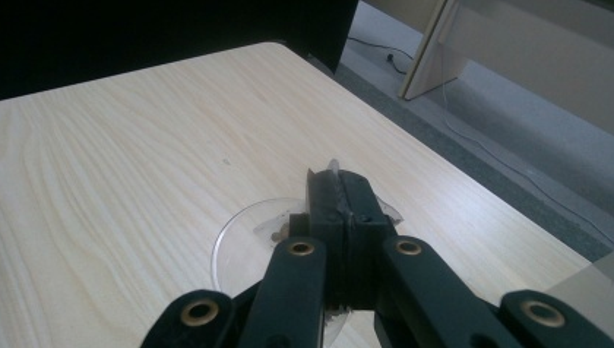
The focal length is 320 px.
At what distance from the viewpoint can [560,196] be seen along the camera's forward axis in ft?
4.327

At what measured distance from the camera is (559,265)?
0.953ft

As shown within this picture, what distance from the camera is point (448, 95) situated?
66.78 inches

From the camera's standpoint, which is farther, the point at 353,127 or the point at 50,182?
the point at 353,127

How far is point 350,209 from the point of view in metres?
0.090

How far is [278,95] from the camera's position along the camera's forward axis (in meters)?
0.391

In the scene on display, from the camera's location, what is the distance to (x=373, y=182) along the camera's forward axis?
12.56 inches

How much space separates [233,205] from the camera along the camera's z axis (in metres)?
0.271

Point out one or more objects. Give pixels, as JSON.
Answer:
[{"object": "clear plastic cup", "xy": [252, 240]}]

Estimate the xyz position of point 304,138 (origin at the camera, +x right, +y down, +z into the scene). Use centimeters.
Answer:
(-0.2, -3.9, 34.5)

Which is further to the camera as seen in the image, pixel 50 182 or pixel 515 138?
pixel 515 138

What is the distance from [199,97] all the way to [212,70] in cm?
5.9

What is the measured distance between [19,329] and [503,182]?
1.502 meters

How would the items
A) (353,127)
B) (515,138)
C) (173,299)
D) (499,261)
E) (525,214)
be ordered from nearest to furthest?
(173,299) < (499,261) < (353,127) < (525,214) < (515,138)

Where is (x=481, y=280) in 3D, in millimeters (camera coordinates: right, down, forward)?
(146, 89, 265)

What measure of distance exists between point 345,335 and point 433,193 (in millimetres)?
174

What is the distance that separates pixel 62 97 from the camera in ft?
1.066

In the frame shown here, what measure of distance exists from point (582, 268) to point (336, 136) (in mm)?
262
